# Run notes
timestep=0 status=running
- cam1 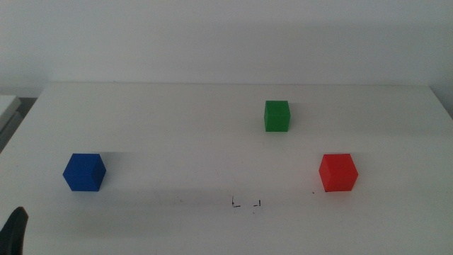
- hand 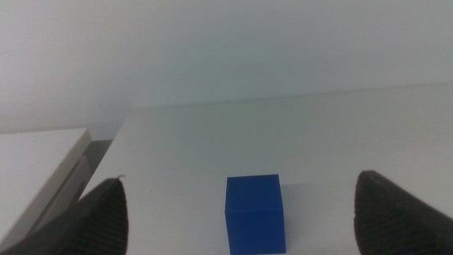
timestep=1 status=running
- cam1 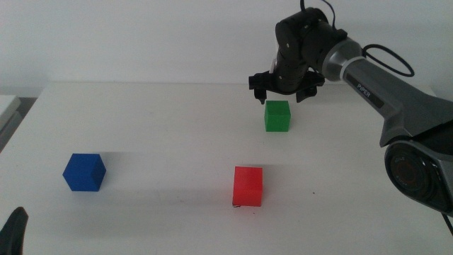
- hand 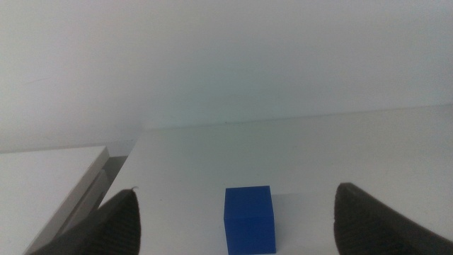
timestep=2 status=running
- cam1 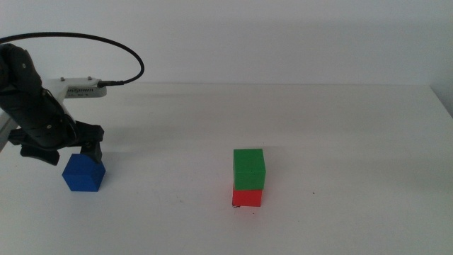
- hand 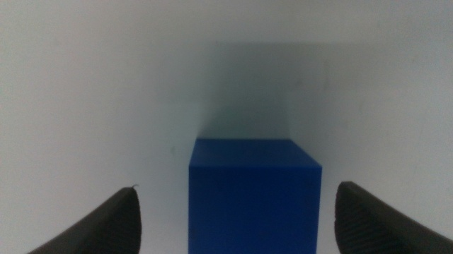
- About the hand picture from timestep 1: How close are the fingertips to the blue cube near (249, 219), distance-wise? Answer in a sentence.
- Measured at the fingertips, my distance to the blue cube near (249, 219) is 20.0 cm.
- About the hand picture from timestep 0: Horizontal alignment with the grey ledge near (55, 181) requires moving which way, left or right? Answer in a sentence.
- Measured against the claw, the grey ledge near (55, 181) lies left.
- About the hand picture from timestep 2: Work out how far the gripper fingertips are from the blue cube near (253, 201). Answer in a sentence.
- From the fingertips, the distance to the blue cube near (253, 201) comes to 0.8 cm.
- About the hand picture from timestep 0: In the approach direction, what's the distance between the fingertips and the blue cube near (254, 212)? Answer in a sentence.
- The approach-axis offset between the TCP and the blue cube near (254, 212) is 15.7 cm.
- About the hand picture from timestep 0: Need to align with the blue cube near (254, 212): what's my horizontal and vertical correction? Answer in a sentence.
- The end effector points straight at the blue cube near (254, 212) after shifting 1.8 cm to the right and 12.0 cm down.
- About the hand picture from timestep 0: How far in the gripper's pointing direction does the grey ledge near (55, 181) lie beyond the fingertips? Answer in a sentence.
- Along the tool axis, the grey ledge near (55, 181) sits beyond the tool tip by 31.7 cm.
